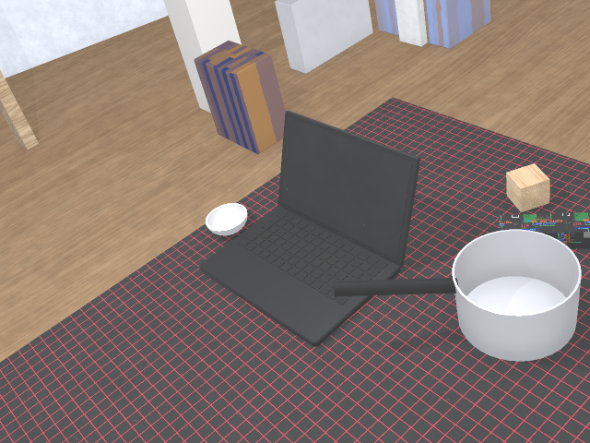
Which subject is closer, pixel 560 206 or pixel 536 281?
pixel 536 281

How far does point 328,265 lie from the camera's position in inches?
46.00

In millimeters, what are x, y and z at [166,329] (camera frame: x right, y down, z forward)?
(-213, 179, 1151)

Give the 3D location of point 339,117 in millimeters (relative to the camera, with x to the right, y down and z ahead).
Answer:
(183, -424, 2842)

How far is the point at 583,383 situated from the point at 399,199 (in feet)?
1.235

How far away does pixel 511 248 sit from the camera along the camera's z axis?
1041 mm

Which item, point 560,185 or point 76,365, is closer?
point 76,365

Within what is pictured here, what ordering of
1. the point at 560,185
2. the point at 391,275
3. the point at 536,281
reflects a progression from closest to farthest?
the point at 536,281 < the point at 391,275 < the point at 560,185

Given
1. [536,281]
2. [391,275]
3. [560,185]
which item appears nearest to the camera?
[536,281]

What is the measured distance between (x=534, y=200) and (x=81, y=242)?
1.821 metres

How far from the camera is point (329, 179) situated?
1.209m

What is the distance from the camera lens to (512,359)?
95.8 cm

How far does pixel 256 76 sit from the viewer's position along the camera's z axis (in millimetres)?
2604

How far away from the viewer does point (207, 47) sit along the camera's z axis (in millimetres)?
2845

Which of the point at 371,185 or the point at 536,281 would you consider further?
the point at 371,185

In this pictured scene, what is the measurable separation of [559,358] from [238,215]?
641mm

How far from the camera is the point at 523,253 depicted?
3.414ft

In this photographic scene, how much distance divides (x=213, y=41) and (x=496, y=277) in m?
2.060

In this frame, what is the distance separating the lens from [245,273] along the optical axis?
1198 mm

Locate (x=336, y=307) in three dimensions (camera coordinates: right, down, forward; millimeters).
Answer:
(66, 135, 1091)

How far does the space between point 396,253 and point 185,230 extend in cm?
145.4

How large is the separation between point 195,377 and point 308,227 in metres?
0.349

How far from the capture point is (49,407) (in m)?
1.074
